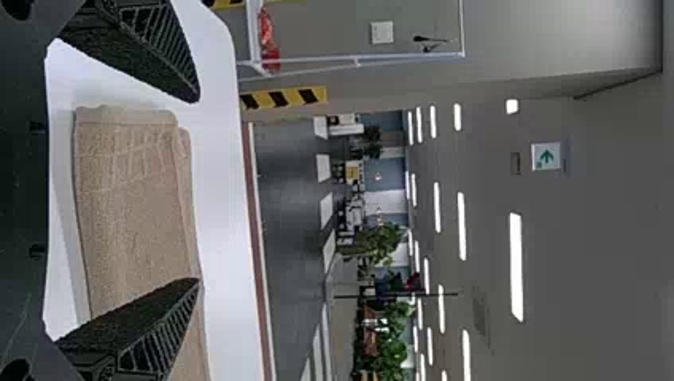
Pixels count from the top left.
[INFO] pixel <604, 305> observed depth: 99.3 in
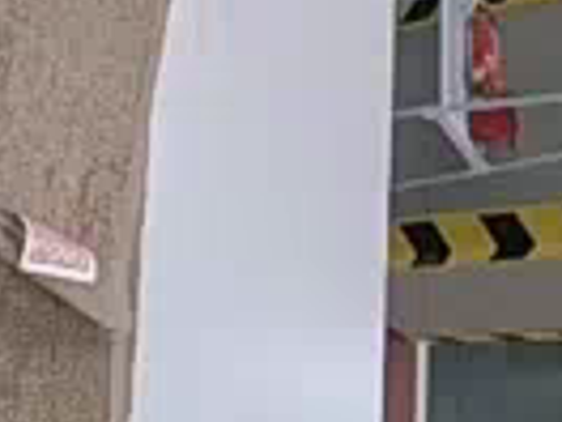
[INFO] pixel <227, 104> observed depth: 14.9 in
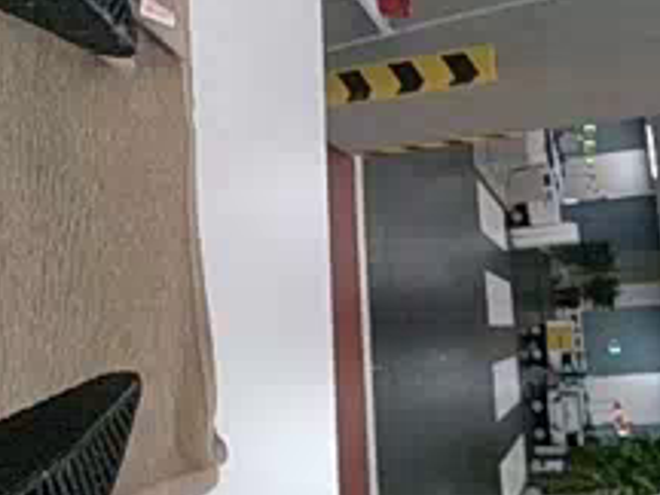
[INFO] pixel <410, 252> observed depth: 162.5 in
